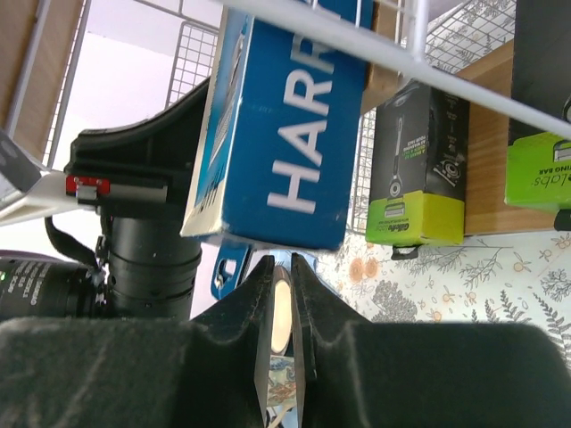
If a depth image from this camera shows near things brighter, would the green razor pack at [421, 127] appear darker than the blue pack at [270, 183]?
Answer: yes
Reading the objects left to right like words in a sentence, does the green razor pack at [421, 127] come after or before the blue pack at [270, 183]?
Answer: after
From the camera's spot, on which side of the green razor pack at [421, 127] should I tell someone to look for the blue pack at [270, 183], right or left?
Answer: left
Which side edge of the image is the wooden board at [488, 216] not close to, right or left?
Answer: left
